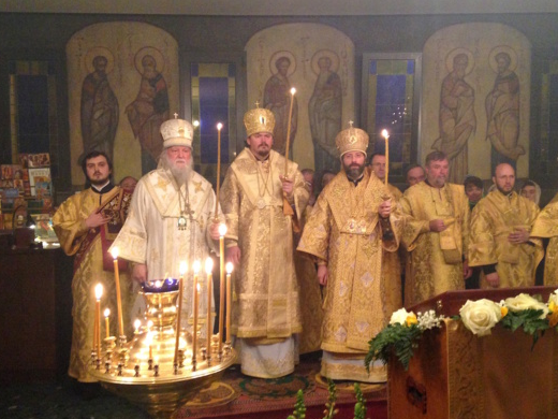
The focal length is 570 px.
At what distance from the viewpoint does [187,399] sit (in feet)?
6.94

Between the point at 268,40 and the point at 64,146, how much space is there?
318cm

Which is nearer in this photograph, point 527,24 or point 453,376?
point 453,376

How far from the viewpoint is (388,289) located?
5009mm

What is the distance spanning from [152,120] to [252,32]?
1862mm

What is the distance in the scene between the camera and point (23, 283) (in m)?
5.43

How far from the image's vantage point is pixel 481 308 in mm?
2152

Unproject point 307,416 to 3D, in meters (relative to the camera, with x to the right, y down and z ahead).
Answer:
(0.20, 1.48, 4.07)

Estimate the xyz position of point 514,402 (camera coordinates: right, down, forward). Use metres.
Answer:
(0.95, 0.78, 2.30)

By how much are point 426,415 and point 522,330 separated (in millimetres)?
532

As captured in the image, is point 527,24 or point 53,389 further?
point 527,24

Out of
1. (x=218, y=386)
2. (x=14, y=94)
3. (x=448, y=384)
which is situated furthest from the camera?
(x=14, y=94)

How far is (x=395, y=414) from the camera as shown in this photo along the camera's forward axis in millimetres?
2684

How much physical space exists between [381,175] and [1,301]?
4237 millimetres

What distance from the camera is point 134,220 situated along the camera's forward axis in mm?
4592

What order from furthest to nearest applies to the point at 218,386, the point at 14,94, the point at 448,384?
the point at 14,94, the point at 218,386, the point at 448,384

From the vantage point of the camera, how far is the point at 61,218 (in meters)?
5.08

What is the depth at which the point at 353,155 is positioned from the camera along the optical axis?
485 centimetres

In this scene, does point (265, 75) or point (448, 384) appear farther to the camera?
point (265, 75)

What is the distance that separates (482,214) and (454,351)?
11.4ft

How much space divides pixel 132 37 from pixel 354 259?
4961 millimetres

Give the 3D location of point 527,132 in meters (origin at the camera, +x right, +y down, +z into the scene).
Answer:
(3.57, -1.10, 8.27)

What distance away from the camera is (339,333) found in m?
4.63
